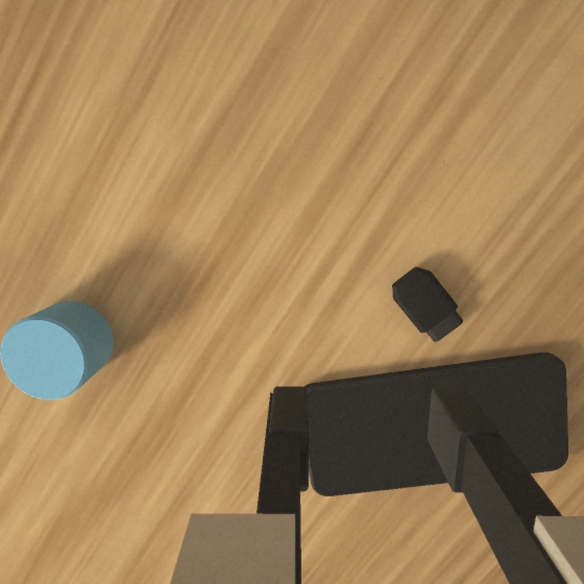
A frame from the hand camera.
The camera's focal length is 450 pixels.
- the cylinder at column 56, row 349 camera range: 22 centimeters
- the spot at pixel column 500, row 424 observed depth: 25 centimeters
- depth reading for the spot at pixel column 214, row 167: 23 centimeters
- the phone at column 393, row 415 → the cylinder at column 56, row 349 length: 18 centimeters
- the plug at column 427, row 303 ↔ the spot at pixel column 214, row 167 distance: 13 centimeters
